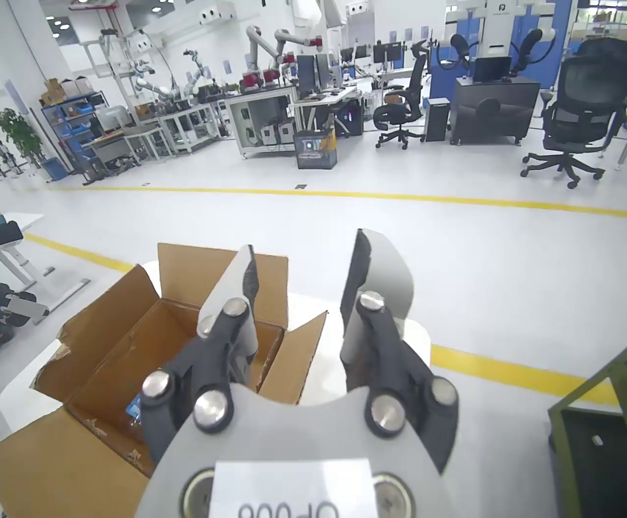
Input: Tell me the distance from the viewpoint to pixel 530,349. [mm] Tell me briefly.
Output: From where the picture was taken, pixel 530,349 is about 966mm away.
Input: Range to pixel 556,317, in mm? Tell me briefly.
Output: The range from the camera to pixel 556,317 is 1058mm.
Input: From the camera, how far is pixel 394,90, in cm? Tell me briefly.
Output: From the viewpoint of this photo, pixel 394,90 is 295.2cm away.
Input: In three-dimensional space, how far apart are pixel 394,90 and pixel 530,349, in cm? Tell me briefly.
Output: distance from pixel 394,90 to pixel 530,349 is roughly 320.4cm
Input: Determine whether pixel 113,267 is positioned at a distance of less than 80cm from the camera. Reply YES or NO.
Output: NO.
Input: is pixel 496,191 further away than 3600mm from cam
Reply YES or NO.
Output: NO.
